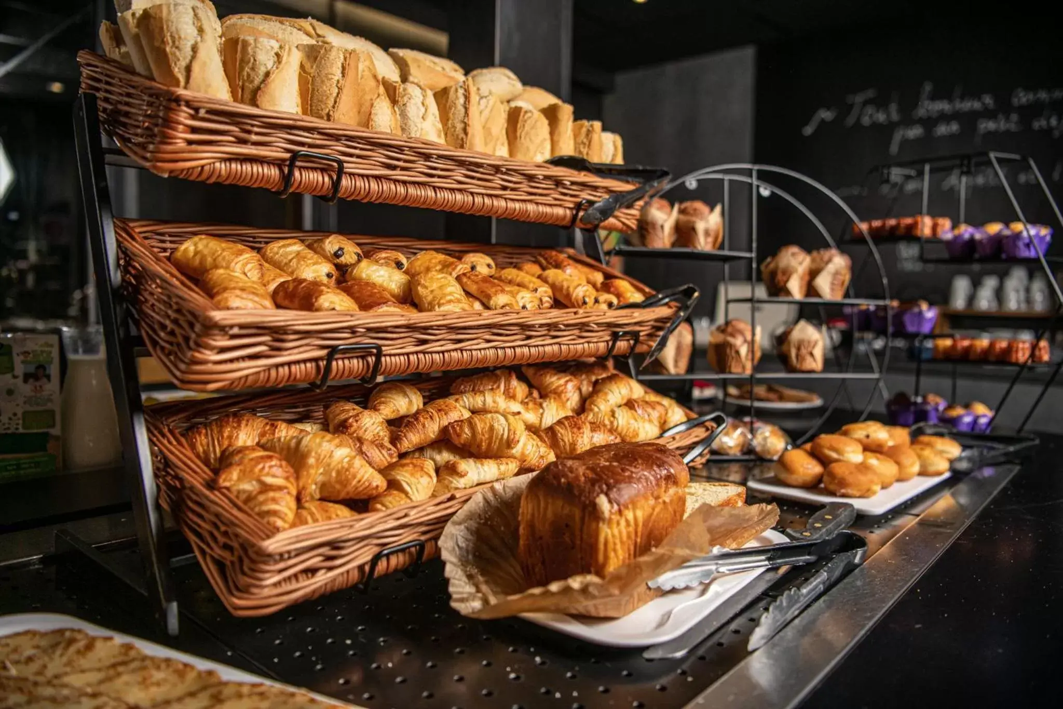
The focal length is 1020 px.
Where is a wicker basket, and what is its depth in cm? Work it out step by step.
Position in the image: (315, 334)
Opposite edges: (136, 308), (659, 334)
Size in the image = sqrt((659 - 136)^2 + (334 - 308)^2) = 524 px
Actual size: about 47.8 cm
Distance = focal length * actual size / size in the image = 1020 * 47.8 / 524 = 93.0 cm
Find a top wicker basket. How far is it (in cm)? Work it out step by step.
Position in the image: (363, 153)
Opposite edges: (82, 89), (635, 217)
Size in the image = sqrt((635 - 82)^2 + (217 - 89)^2) = 568 px
Actual size: about 53.9 cm
Distance = focal length * actual size / size in the image = 1020 * 53.9 / 568 = 96.8 cm
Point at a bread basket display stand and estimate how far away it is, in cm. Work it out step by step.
Position in the image: (363, 361)
Opposite edges: (59, 537), (666, 181)
Size in the image = sqrt((666 - 59)^2 + (537 - 181)^2) = 704 px
Actual size: about 64.0 cm
Distance = focal length * actual size / size in the image = 1020 * 64.0 / 704 = 92.7 cm
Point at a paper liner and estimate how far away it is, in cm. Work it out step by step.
Position in the image: (583, 593)
Opposite edges: (446, 567), (777, 520)
Size in the image = sqrt((777 - 446)^2 + (567 - 520)^2) = 334 px
Actual size: about 30.6 cm
Distance = focal length * actual size / size in the image = 1020 * 30.6 / 334 = 93.4 cm
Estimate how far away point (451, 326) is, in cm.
100.2
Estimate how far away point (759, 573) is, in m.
1.002
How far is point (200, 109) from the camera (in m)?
0.883
